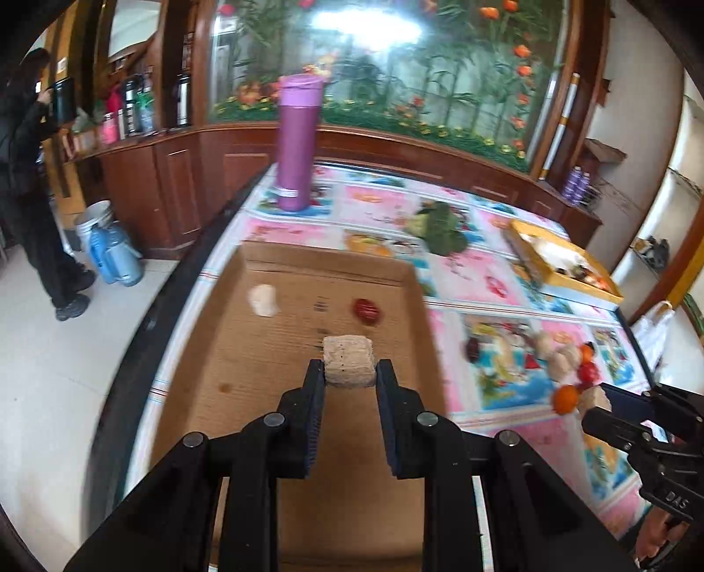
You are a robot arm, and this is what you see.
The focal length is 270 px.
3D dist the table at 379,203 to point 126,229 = 146.6 centimetres.
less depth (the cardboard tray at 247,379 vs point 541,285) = The cardboard tray at 247,379.
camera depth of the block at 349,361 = 11.2 centimetres.
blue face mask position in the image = Can't see any blue face mask.
